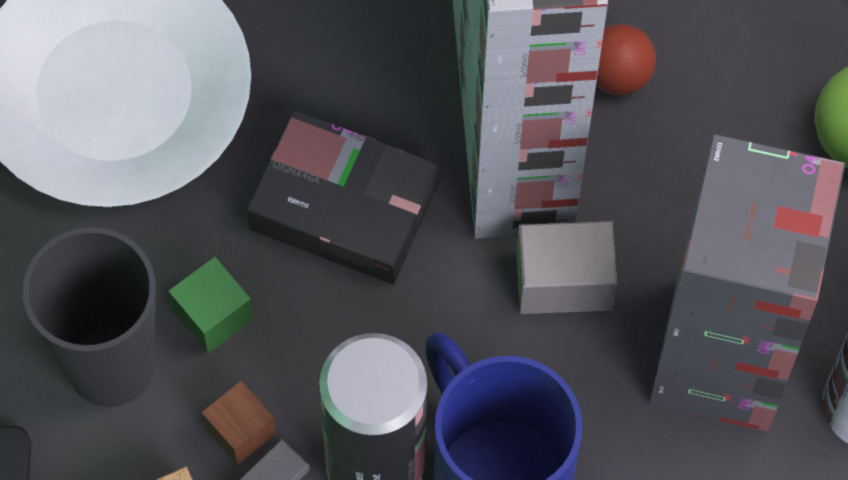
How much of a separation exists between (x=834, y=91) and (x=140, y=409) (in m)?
0.416

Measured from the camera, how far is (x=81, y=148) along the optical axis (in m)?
1.577

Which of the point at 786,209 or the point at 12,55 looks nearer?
the point at 786,209

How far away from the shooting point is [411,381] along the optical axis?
138.8 centimetres

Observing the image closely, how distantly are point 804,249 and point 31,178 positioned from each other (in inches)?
17.69

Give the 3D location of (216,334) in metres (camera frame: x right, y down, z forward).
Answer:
(-0.112, 0.051, 1.521)

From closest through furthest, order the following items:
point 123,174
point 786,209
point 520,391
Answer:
point 786,209 → point 520,391 → point 123,174

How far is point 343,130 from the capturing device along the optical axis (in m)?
1.555

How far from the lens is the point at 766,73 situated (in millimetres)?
1602

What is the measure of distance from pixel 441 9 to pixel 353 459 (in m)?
0.313

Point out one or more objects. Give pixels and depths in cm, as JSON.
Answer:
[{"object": "block", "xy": [566, 267], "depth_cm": 151.1}]

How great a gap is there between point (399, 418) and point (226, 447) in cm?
15.4

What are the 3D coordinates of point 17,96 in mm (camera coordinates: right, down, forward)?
(-228, -80, 1583)

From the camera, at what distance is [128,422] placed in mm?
1520

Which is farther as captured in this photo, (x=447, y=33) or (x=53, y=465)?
(x=447, y=33)

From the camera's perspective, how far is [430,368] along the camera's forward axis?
4.896ft

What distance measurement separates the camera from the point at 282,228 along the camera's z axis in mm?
1540

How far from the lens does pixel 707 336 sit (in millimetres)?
1415
